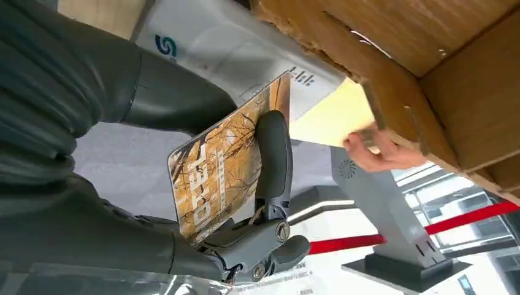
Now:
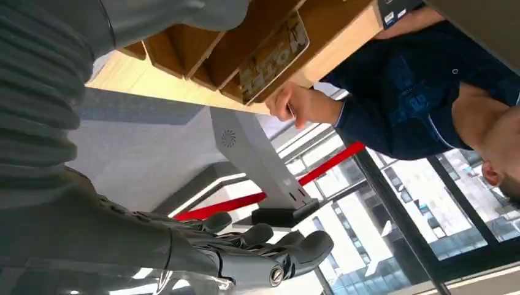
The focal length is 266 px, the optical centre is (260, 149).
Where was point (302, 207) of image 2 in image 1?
[432, 266]
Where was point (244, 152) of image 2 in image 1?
[363, 187]
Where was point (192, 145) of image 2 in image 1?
[300, 165]
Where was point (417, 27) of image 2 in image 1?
out of view
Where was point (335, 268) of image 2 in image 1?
out of view
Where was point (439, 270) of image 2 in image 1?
out of view
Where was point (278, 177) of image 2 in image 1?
[402, 223]
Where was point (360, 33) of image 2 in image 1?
out of view
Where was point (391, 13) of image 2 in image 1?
out of view
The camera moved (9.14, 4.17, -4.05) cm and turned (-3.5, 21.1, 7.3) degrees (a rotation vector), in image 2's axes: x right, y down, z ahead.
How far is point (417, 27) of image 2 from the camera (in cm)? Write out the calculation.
Match in image 1: out of view, so can't triangulate
Depth: about 62.8 cm
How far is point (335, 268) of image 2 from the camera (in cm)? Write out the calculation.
Match in image 1: out of view, so can't triangulate
Depth: about 343.0 cm
